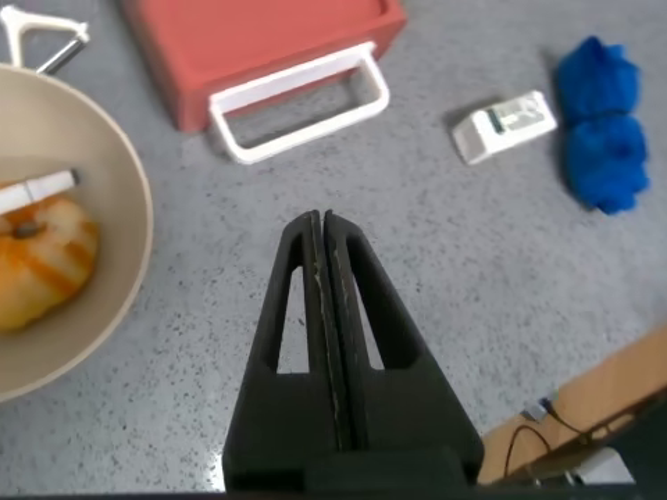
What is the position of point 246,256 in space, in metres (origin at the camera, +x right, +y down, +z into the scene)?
(-0.073, 0.005, 0.370)

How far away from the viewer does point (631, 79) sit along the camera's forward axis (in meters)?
0.458

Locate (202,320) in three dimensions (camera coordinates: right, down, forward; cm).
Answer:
(-10.5, 5.6, 34.9)

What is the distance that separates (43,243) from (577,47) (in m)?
0.522

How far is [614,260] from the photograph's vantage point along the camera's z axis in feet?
1.618

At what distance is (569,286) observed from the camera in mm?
469

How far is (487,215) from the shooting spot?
0.452m

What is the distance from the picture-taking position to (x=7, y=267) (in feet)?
0.866

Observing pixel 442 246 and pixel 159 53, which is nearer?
pixel 159 53

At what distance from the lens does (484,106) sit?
47.5 cm

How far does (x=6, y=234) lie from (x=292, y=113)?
0.820 ft

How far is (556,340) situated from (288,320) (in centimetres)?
26.4

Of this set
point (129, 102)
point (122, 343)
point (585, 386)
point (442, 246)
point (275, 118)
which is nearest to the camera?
point (122, 343)

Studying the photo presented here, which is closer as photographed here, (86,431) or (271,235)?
(86,431)

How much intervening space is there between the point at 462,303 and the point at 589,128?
8.57 inches

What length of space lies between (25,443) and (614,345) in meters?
0.528

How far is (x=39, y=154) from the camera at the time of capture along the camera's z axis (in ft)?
1.006

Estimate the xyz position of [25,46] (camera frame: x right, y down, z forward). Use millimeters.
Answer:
(-252, -167, 339)

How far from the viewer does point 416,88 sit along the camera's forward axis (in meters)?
0.453

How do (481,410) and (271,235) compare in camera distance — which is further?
(481,410)

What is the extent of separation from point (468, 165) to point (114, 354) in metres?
0.363

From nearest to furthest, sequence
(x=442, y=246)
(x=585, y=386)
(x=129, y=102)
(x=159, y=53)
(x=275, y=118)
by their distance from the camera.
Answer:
(x=159, y=53), (x=129, y=102), (x=275, y=118), (x=442, y=246), (x=585, y=386)

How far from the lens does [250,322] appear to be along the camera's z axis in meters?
0.363
